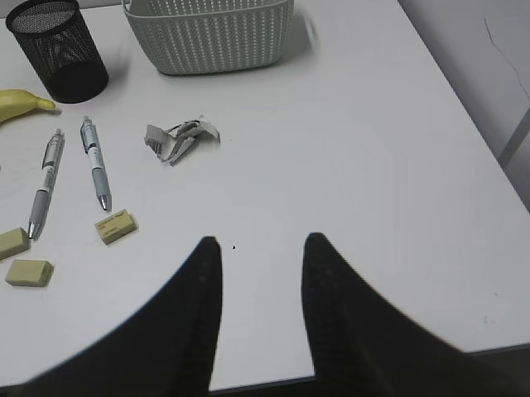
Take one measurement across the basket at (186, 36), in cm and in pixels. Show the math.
Real span ~ 17.7 cm
Edges: (136, 37), (286, 37)
Apparent span = 286 - 136 = 150 px
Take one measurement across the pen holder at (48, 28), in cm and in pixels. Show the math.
Real span ~ 7.2 cm
Edges: (30, 61), (91, 36)
Apparent span = sqrt((91 - 30)**2 + (61 - 36)**2) = 66 px
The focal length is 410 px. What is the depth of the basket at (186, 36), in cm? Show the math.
Distance = focal length * real span / apparent span = 410 * 17.7 / 150 = 48.4 cm
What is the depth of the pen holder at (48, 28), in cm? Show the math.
Distance = focal length * real span / apparent span = 410 * 7.2 / 66 = 44.7 cm
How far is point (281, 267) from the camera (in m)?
0.36
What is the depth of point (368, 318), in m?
0.08
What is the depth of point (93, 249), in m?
0.38
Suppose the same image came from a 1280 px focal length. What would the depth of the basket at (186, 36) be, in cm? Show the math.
Distance = focal length * real span / apparent span = 1280 * 17.7 / 150 = 151.0 cm
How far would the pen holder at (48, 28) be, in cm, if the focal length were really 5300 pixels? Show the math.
Distance = focal length * real span / apparent span = 5300 * 7.2 / 66 = 578.2 cm
